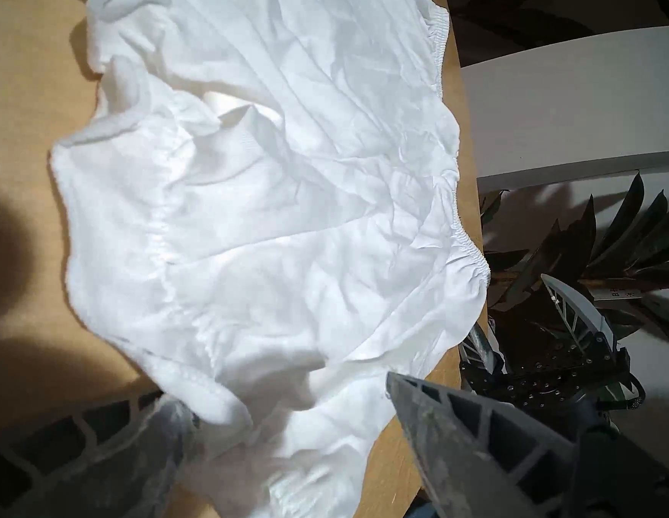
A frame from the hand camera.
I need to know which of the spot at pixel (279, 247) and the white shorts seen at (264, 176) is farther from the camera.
The spot at pixel (279, 247) is further.
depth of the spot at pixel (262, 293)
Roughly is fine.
Roughly 13 cm.
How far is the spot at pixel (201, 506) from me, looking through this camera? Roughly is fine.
Looks like 10 cm.
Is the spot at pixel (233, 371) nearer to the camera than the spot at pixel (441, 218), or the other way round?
The spot at pixel (233, 371) is nearer.
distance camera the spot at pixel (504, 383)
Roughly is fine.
36 cm from the camera.
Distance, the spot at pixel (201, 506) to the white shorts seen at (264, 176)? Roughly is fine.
The distance is about 10 cm.
